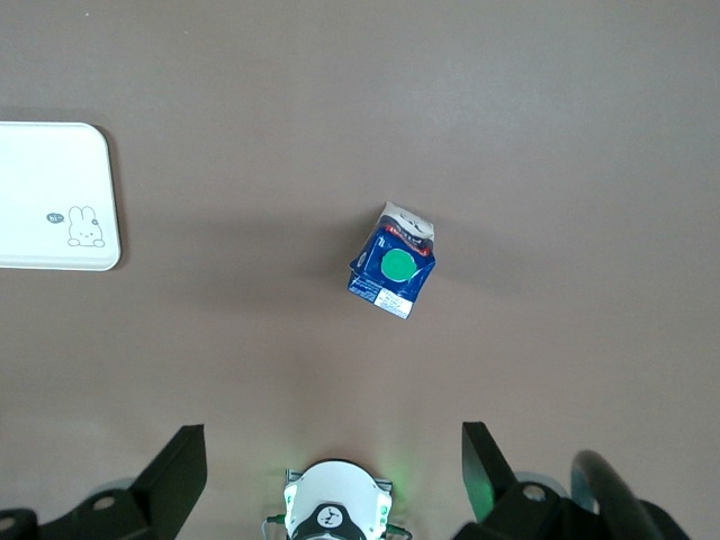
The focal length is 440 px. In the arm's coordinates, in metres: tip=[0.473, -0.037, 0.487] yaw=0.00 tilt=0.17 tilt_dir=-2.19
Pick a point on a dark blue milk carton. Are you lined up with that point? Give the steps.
Dark blue milk carton: pixel (394, 264)
Going straight down, the gripper lands at: (377, 257)
Offset right in the picture ≈ 0.018 m
Offset up in the picture ≈ -0.006 m
Picture right, in the arm's axes = (cos(yaw), sin(yaw)) = (cos(0.00), sin(0.00)) = (1.000, 0.000)
Picture up, in the arm's axes = (-sin(yaw), cos(yaw)) = (0.000, 1.000)
Move = offset right × picture right + offset up × picture up = 0.018 × (1.000, 0.000) + (-0.006) × (0.000, 1.000) = (0.018, -0.006) m
New position = tip + move = (0.473, -0.037) + (0.018, -0.006) = (0.491, -0.043) m
Length of the move = √(0.018² + (-0.006)²) = 0.019 m
Lined up (within 0.02 m)? 0.019 < 0.02, so yes
